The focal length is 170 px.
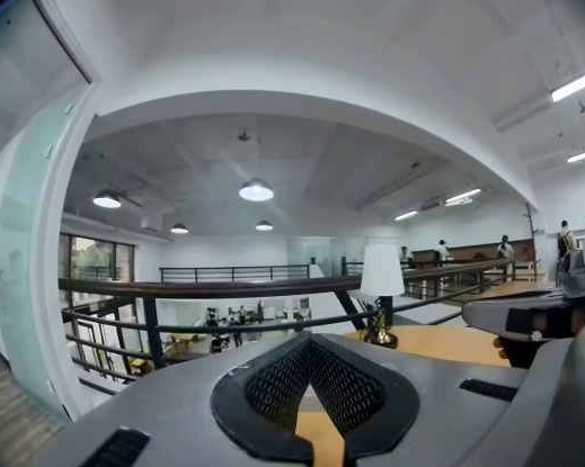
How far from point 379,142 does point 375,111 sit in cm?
260.3

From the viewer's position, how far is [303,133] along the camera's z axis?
3.111 m

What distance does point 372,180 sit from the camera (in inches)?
185.53

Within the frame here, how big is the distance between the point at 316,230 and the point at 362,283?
19.579 feet

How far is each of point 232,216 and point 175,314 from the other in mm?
4503

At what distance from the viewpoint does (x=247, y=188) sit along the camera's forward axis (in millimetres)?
2456

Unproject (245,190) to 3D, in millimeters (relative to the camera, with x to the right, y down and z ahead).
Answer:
(-701, -639, 2496)

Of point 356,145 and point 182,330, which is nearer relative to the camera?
point 182,330

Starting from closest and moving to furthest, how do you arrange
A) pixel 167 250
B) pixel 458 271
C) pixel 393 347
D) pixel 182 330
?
pixel 393 347 → pixel 182 330 → pixel 458 271 → pixel 167 250

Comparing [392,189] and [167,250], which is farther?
[167,250]

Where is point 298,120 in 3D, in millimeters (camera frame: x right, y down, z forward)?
(74, -2023, 2809)

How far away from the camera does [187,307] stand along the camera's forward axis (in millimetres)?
5780

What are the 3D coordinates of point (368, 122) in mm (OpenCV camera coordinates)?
(574, -894, 1162)

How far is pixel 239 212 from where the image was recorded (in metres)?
6.097

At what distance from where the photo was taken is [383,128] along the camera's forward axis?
1205mm

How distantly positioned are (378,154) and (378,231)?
3.993 m

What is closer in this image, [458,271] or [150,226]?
[458,271]

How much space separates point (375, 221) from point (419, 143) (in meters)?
5.977

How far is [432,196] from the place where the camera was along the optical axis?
4920mm

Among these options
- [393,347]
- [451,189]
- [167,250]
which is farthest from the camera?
[167,250]

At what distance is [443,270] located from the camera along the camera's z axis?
3.294ft

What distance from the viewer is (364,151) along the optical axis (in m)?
3.483

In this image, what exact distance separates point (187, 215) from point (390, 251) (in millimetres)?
6807
